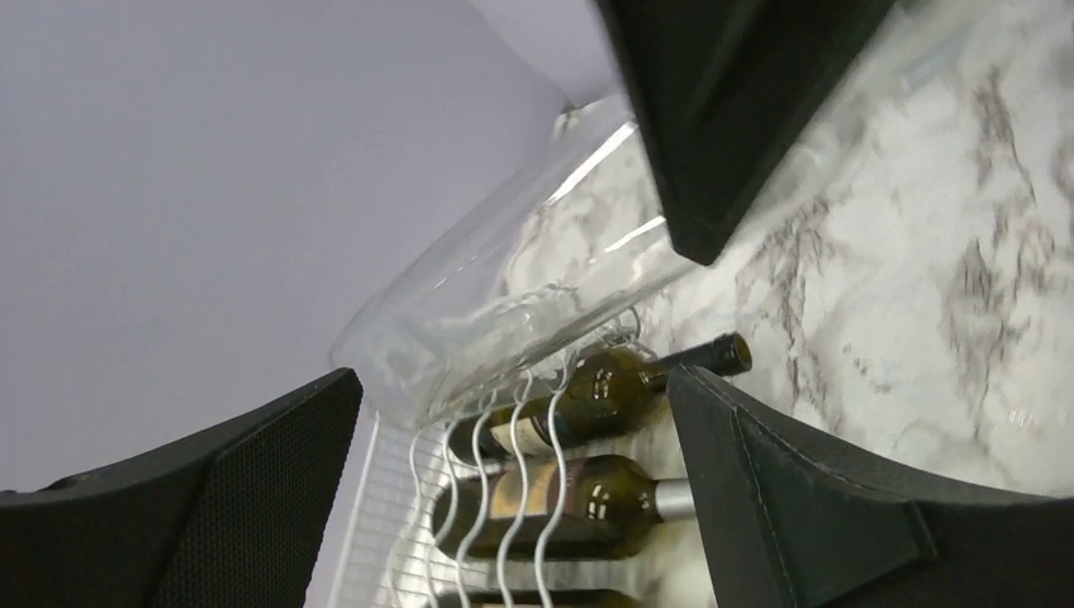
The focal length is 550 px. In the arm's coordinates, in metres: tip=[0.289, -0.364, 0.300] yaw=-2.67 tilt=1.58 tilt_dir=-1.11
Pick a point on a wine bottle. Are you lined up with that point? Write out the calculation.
Wine bottle: pixel (617, 503)
Spot straight below the gripper: (905, 571)
Gap right in the picture: about -0.136 m
Gap up in the picture: about 0.059 m
Picture right, in the arm's axes = (cos(yaw), sin(yaw)) = (cos(-2.67), sin(-2.67)) = (-0.891, -0.454)
Picture up, in the arm's axes = (-sin(yaw), cos(yaw)) = (0.454, -0.891)
Move = gap right * picture right + gap up * picture up = -0.136 * (-0.891, -0.454) + 0.059 * (0.454, -0.891) = (0.148, 0.009) m
New position = tip + move = (0.289, -0.364) + (0.148, 0.009) = (0.437, -0.355) m
Distance to move = sqrt(0.148^2 + 0.009^2) = 0.148 m
Lined up (within 0.02 m)? 0.148 >= 0.02, so no
